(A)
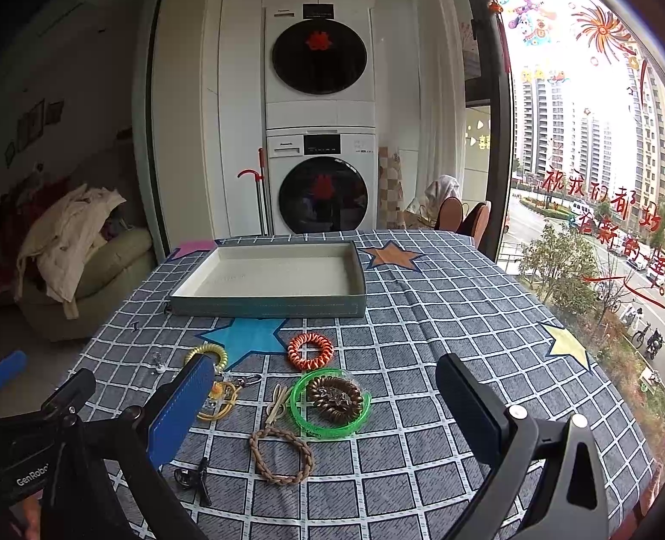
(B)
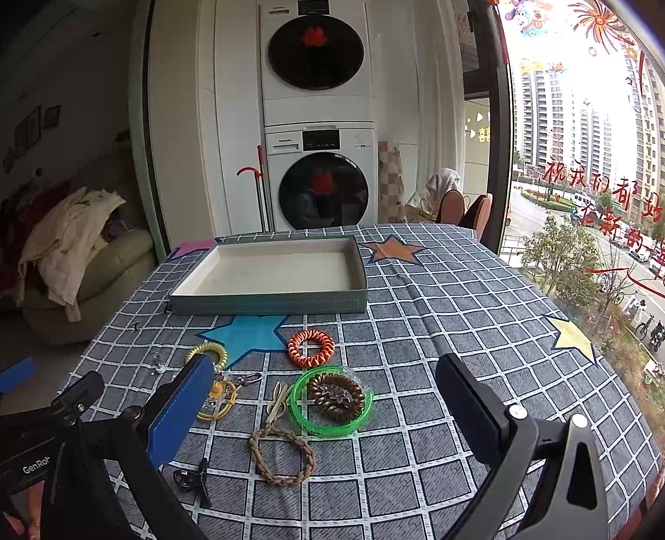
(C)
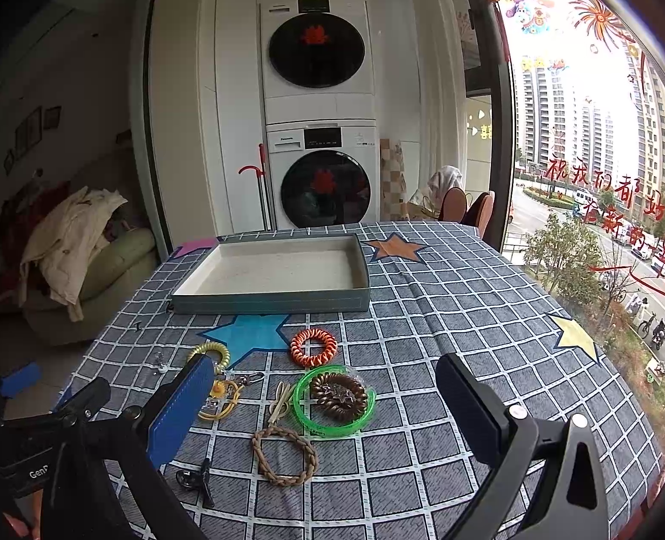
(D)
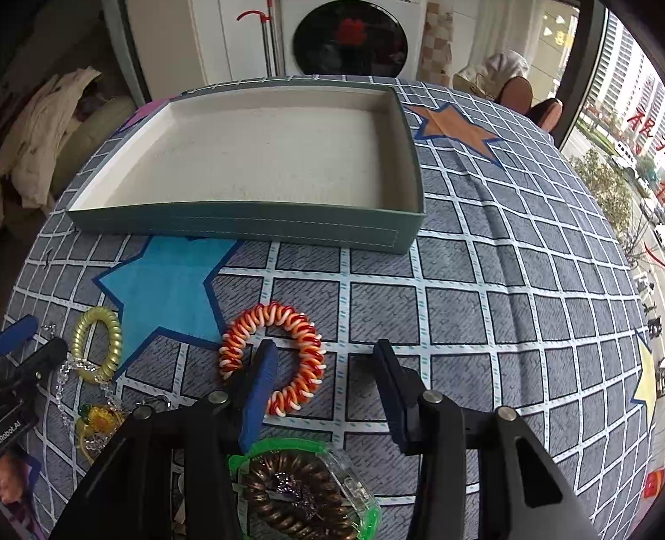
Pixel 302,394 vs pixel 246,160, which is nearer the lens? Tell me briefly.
Pixel 302,394 is closer.
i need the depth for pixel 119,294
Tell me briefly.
Around 0.138 meters.
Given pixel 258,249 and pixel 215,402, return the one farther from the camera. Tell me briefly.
Pixel 258,249 is further away.
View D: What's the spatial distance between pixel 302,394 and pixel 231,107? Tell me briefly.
About 0.322 meters.
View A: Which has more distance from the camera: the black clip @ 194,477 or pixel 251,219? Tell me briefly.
That's pixel 251,219.
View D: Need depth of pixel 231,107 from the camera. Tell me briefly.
Somewhere near 0.265 meters.
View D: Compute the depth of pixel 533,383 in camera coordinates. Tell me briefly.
I'd estimate 0.113 meters.
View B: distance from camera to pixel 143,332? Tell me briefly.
Pixel 143,332 sits about 0.314 meters away.
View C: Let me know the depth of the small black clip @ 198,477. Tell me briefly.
Estimated at 0.144 meters.
